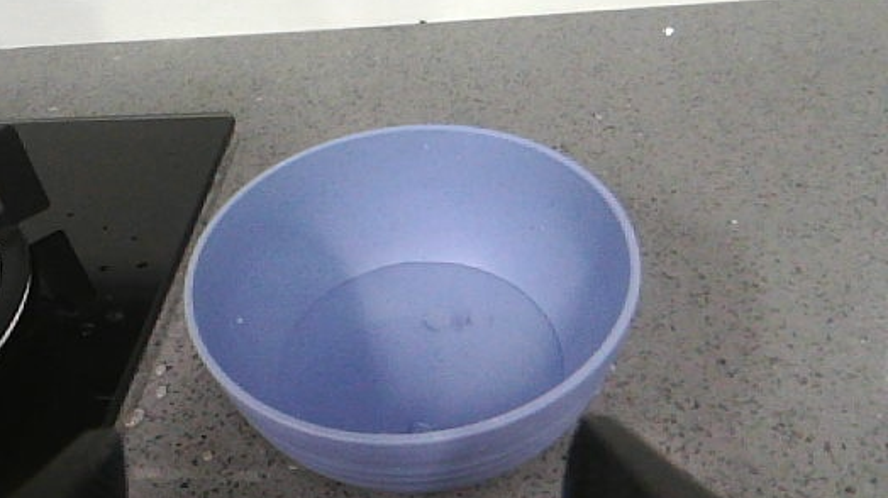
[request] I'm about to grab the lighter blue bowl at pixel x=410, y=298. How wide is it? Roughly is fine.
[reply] Roughly 14cm.
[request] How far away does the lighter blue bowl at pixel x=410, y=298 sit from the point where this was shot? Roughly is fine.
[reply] Roughly 34cm.
